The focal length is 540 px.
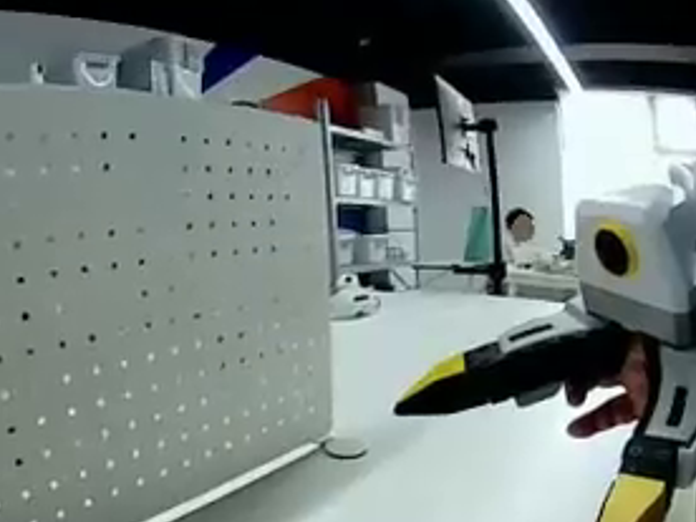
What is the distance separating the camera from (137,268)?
0.396 meters

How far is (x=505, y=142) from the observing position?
574.1cm

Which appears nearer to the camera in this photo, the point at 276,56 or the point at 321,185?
the point at 321,185

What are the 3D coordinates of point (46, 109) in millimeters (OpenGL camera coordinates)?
(-204, 122, -332)

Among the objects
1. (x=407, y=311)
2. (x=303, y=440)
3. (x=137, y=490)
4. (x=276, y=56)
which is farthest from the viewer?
(x=276, y=56)

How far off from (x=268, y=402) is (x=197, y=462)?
0.343 feet

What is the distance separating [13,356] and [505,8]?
15.620 ft

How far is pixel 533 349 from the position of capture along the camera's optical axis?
0.284m

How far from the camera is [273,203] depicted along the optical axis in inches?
20.84

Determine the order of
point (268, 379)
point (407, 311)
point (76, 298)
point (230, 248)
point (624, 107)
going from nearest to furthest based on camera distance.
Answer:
point (76, 298) < point (230, 248) < point (268, 379) < point (407, 311) < point (624, 107)

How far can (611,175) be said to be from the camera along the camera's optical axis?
5.232 meters

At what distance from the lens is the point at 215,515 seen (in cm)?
42.5

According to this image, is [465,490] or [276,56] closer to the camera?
[465,490]

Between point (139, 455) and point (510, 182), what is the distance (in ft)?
18.884

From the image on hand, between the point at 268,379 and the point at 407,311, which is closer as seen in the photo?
the point at 268,379

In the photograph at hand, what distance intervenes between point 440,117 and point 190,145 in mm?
1808

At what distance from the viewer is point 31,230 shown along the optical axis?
32.3 cm

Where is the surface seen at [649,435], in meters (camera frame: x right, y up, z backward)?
(0.146, -0.068, -0.213)

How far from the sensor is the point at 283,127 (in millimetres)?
545

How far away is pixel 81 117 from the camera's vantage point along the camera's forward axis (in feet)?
1.169

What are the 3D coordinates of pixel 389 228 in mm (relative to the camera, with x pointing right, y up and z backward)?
(393, 315, -5022)

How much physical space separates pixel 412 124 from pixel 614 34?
8.416 ft

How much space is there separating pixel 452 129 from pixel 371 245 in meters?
2.644
